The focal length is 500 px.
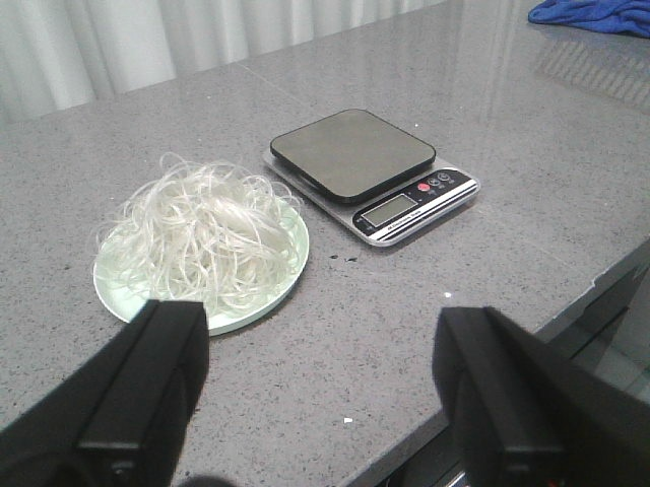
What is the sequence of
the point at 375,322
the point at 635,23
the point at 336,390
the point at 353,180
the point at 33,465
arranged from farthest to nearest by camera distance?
the point at 635,23
the point at 353,180
the point at 375,322
the point at 336,390
the point at 33,465

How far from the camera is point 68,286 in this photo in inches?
17.11

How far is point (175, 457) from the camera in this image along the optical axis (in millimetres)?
89

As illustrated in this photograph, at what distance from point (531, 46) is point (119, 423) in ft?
2.977

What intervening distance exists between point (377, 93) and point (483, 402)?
67.0 centimetres

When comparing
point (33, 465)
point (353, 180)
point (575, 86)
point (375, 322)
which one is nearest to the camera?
point (33, 465)

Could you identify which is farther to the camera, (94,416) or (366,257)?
(366,257)

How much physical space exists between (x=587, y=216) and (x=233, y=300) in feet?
1.135

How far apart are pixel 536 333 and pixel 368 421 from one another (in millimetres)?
150

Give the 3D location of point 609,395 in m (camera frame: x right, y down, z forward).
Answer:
(0.043, 0.026, 0.075)

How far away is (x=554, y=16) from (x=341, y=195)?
0.694m

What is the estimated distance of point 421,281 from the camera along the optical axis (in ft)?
1.396

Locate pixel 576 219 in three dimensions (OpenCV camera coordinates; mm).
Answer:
(241, -1, 483)

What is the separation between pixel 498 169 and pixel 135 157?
16.59 inches

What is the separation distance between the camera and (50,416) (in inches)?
2.89

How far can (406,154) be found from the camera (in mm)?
518

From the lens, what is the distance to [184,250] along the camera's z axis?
1.263 ft

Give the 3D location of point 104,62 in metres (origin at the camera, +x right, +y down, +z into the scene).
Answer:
(-0.329, -0.236, 0.745)

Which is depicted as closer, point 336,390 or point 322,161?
point 336,390

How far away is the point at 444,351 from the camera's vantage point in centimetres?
10.4

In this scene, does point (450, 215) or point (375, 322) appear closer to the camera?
point (375, 322)

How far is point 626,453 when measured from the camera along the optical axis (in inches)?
2.50

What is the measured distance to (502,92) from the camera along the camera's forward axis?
2.306 ft
